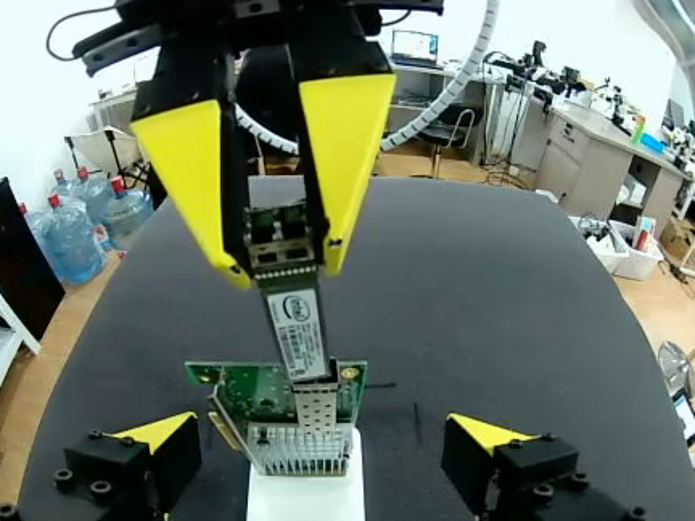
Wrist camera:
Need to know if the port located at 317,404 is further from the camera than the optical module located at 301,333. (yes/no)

yes

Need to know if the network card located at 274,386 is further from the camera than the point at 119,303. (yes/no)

no

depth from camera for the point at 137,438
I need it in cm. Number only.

7.2

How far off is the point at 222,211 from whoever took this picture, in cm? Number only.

8.8

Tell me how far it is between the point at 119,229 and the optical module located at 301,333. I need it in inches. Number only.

59.0

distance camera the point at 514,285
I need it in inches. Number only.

14.5

